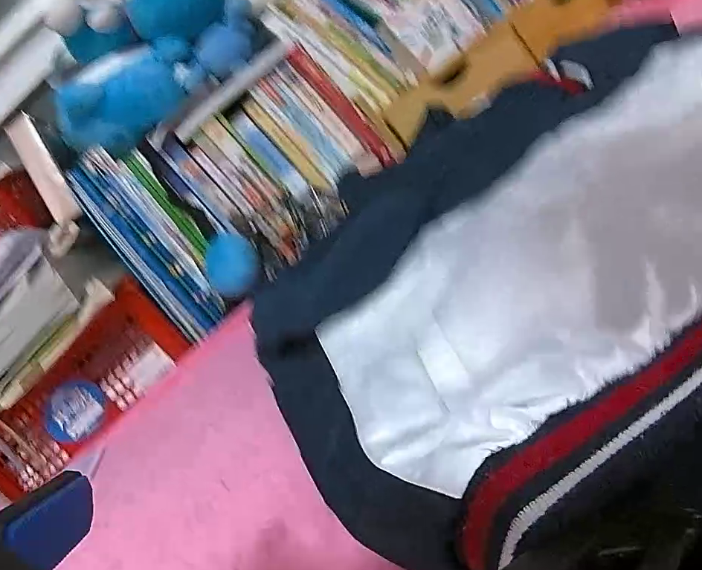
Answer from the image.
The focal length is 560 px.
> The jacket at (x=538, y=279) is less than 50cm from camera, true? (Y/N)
Y
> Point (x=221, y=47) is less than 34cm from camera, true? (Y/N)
N
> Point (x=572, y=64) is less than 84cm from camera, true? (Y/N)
Y
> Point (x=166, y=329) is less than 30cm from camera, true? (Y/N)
N
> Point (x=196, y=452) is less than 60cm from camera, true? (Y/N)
Y
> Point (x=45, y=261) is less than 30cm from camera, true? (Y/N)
N
